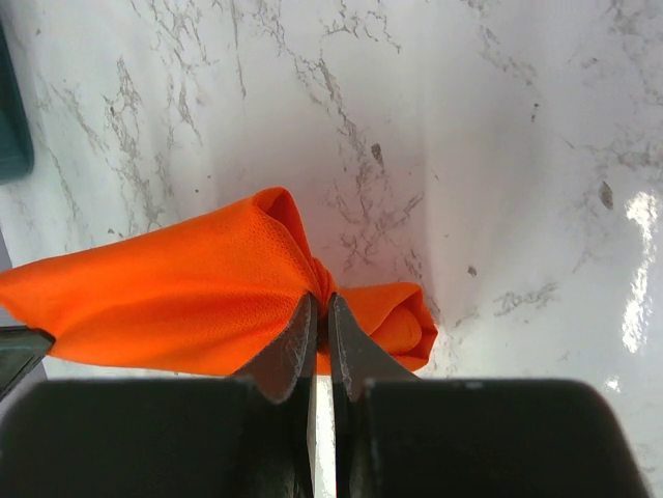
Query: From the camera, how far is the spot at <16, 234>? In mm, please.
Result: 632 mm
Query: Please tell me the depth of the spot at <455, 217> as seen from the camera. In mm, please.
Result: 245 mm
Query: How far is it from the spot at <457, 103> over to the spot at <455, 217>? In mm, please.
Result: 66 mm
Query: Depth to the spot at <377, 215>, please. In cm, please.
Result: 27.4 cm
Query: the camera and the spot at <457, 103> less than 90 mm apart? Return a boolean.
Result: false
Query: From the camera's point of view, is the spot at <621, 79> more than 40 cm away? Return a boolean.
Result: false
